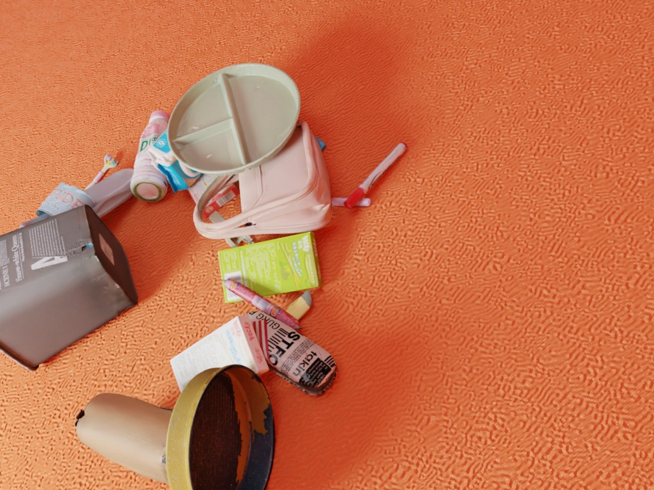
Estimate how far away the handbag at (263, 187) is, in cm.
107.9
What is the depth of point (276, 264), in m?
1.025
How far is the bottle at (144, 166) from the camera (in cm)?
127.9
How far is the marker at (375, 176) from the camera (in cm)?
105.7
